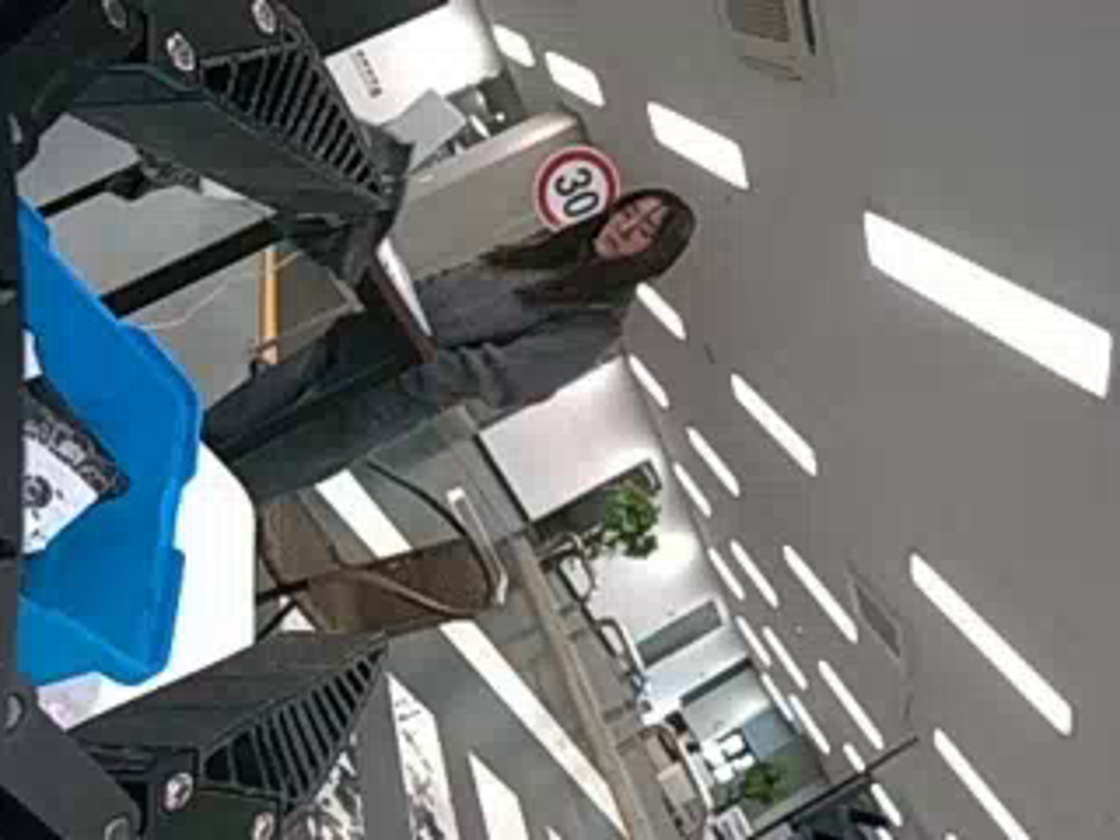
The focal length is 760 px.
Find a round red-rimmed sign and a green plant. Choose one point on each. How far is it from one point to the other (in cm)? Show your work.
Round red-rimmed sign: at (575, 183), depth: about 393.8 cm
Green plant: at (628, 519), depth: about 723.3 cm
Difference across the image: about 219.2 cm
Depth difference = 723.3 - 393.8 = 329.5 cm
Straight-line distance = sqrt(difference across the image^2 + depth difference^2) = sqrt(219.2^2 + 329.5^2) = 395.8 cm
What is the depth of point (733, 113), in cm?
399.8
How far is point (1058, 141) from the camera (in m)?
2.21
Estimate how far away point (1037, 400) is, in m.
2.84
